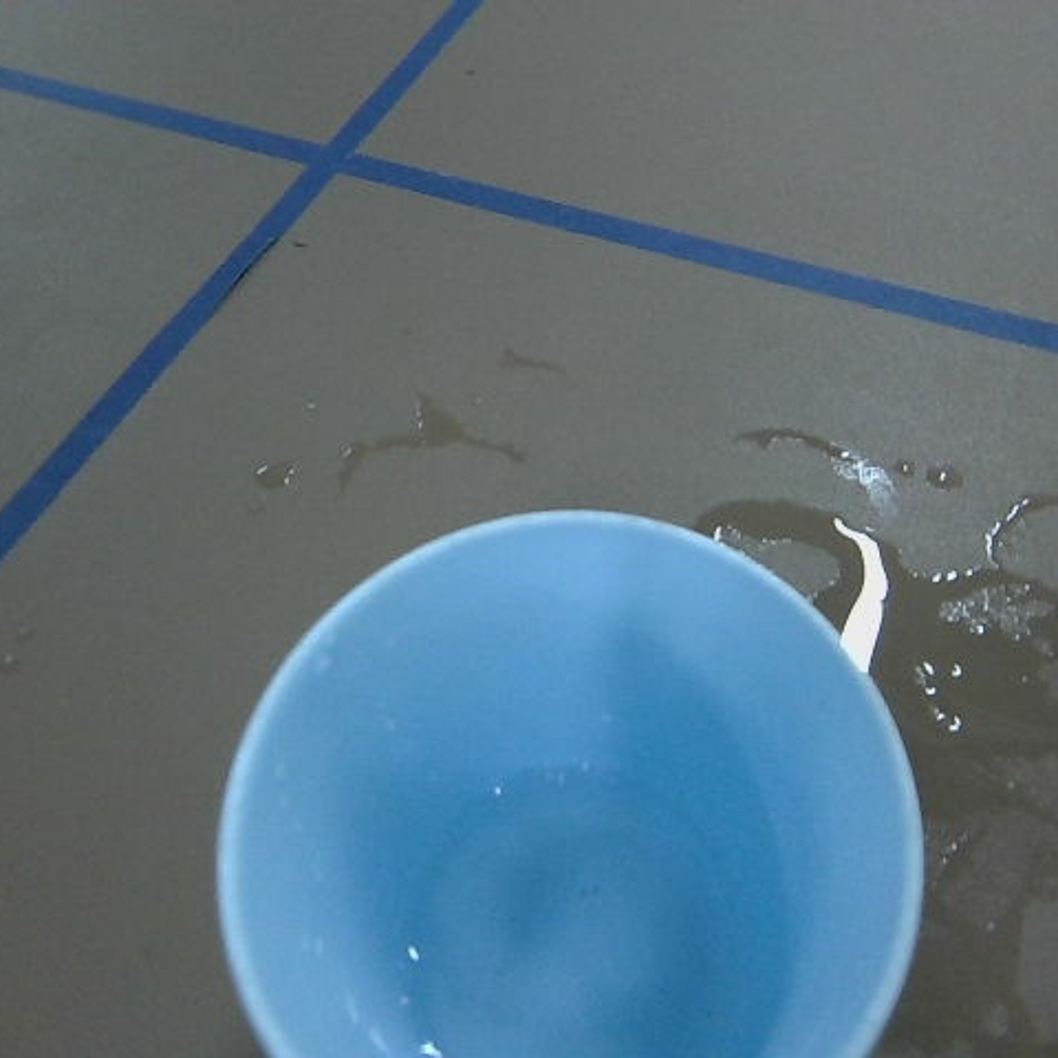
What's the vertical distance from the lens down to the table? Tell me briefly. The lens's height over the table is 19.3 cm.
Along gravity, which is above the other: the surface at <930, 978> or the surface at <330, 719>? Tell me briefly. Of the surface at <930, 978> and the surface at <330, 719>, the surface at <330, 719> is higher.
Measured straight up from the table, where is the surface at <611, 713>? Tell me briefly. Measured up from the table, the surface at <611, 713> is at 3.0 cm.
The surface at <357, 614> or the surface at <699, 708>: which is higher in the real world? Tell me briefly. The one that's higher is the surface at <357, 614>.
